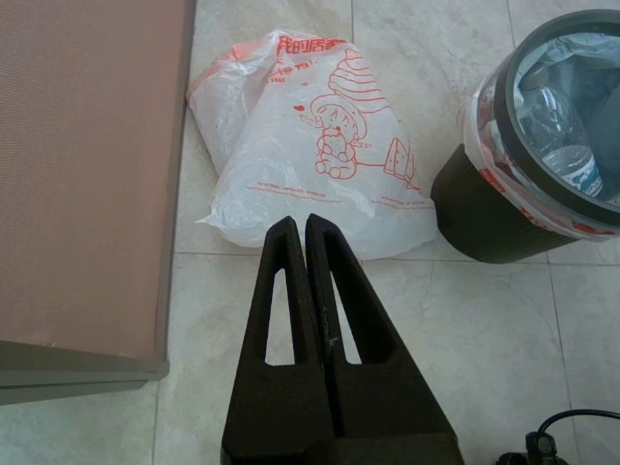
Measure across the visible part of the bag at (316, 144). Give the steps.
True size ≈ 30.5 cm
Endpoints: (211, 156), (405, 135)
Apparent size = √((405 - 211)² + (156 - 135)²) = 195 px
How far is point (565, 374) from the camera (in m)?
0.672
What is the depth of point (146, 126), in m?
0.533
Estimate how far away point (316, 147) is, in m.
0.629
